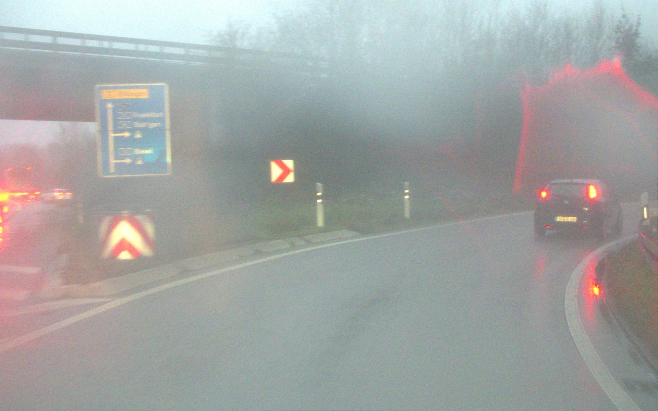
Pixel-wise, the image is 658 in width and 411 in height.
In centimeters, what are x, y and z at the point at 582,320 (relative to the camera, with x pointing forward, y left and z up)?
(1330, -290, -134)

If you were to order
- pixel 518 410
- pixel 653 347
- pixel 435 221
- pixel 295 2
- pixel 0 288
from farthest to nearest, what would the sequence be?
pixel 435 221
pixel 295 2
pixel 0 288
pixel 653 347
pixel 518 410

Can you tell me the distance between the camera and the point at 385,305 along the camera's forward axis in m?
26.0

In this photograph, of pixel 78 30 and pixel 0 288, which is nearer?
pixel 0 288

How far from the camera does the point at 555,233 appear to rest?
89.3ft

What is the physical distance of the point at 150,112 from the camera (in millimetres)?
41413

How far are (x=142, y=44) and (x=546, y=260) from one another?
19329mm

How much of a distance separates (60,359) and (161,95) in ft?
80.4

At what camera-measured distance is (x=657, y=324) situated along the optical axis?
39.3ft

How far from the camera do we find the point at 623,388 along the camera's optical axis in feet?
29.9

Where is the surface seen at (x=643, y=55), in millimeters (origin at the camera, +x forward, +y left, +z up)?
(61073, -16492, 7553)

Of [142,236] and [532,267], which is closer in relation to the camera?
[142,236]

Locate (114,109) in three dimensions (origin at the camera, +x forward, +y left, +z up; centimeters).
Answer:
(4117, 744, 319)

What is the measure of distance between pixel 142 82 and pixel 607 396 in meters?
34.1

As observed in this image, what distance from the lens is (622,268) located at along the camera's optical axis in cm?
1968

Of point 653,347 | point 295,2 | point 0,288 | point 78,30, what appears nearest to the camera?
point 653,347

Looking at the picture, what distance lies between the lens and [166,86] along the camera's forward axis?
41.5 m

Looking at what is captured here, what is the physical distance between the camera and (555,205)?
89.2ft

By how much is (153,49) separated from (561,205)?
1890cm

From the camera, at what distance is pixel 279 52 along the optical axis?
1023 inches

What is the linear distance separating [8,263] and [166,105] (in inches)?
951

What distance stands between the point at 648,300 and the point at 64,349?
8.82 m

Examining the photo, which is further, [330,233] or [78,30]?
[78,30]
